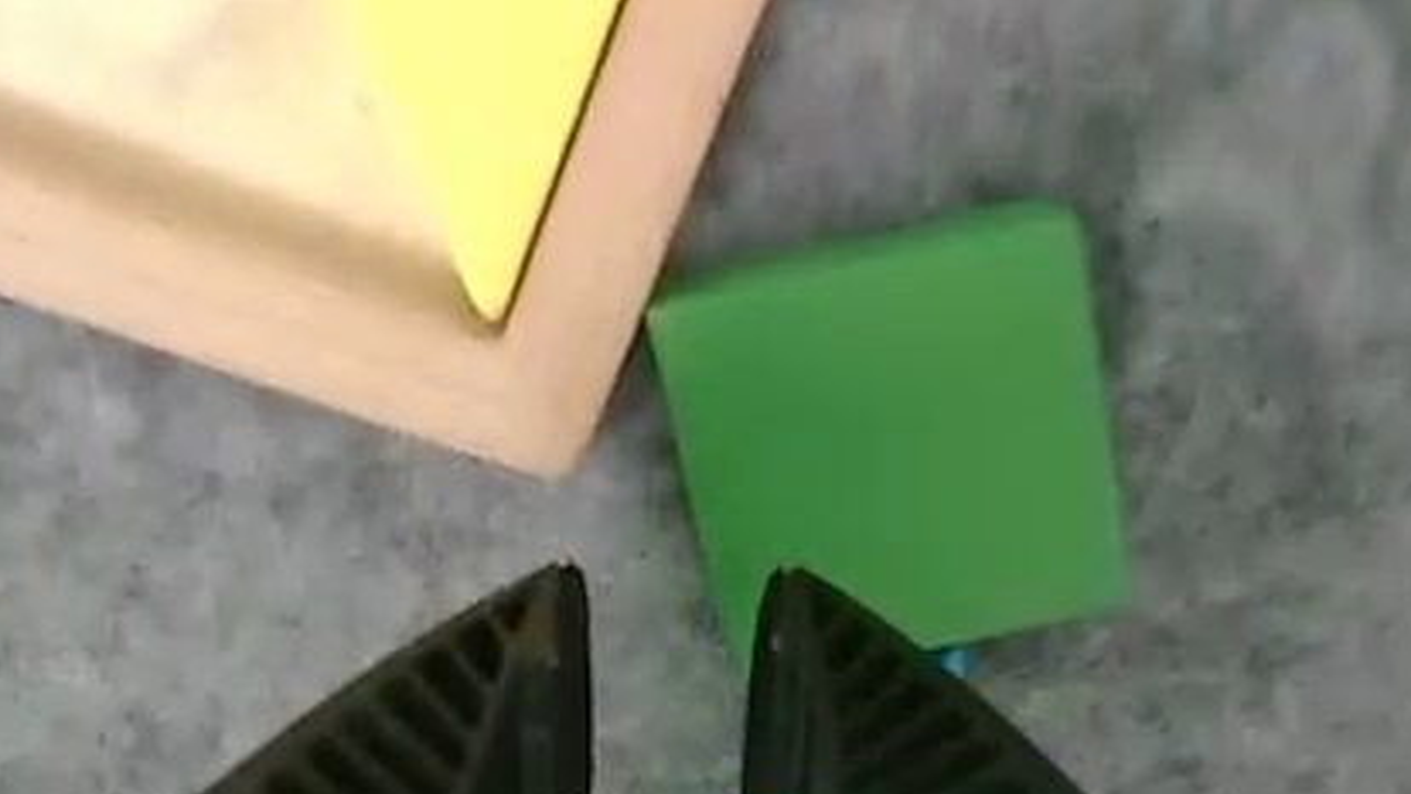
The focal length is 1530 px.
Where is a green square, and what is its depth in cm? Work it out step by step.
Location: (891, 427)
Edges: (686, 492), (1104, 395)
Size in the image = √((1104 - 686)² + (492 - 395)²) = 429 px
Actual size ≈ 3.6 cm
Distance = focal length × actual size / size in the image = 1530 × 3.6 / 429 = 12.8 cm
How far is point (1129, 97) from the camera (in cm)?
13.0
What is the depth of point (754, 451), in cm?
12.8
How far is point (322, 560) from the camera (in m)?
0.137
